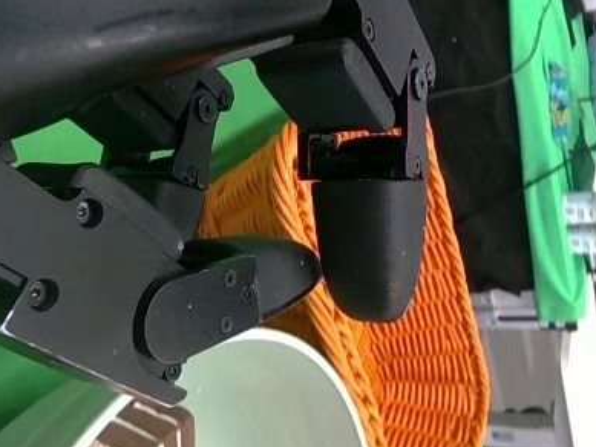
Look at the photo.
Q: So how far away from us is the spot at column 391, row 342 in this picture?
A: approx. 46.6 centimetres
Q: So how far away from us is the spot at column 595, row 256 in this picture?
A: approx. 105.5 centimetres
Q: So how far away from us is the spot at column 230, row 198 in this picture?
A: approx. 30.9 centimetres
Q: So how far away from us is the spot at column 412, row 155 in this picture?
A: approx. 13.1 centimetres
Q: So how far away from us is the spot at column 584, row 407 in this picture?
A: approx. 121.0 centimetres
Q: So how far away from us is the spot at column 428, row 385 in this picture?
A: approx. 47.1 centimetres
